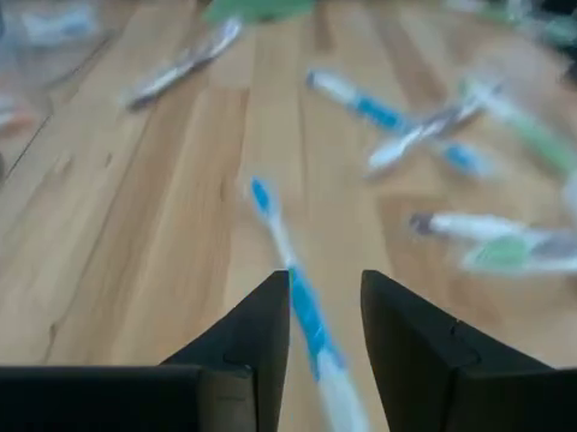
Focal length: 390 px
Operator: Where in the image can you see a blue handle?
Robot: <305, 307>
Operator: Of pixel <521, 166> and pixel <423, 63>, which is a longer way from the camera? Reply in plain English.
Robot: Pixel <423, 63> sits farther back.
Operator: Need to know the nearer one: pixel <95, 51> or pixel <197, 184>. Reply in plain English.
Robot: Pixel <197, 184> is nearer.
